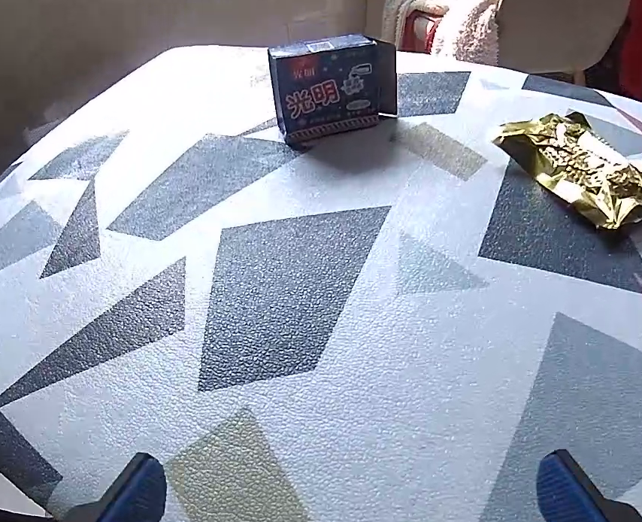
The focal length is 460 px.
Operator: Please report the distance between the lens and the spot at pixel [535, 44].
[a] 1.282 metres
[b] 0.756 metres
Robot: b
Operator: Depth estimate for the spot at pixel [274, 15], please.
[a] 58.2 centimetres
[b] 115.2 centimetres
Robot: b
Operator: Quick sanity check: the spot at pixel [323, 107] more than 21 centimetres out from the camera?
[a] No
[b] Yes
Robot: b
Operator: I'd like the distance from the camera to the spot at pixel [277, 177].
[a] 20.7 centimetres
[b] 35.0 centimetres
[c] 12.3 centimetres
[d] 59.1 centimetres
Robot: b
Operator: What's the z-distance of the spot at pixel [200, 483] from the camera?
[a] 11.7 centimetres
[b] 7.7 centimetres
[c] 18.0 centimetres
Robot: c
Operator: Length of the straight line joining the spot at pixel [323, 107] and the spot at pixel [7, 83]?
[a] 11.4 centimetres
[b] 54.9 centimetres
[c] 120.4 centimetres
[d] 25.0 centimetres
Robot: c
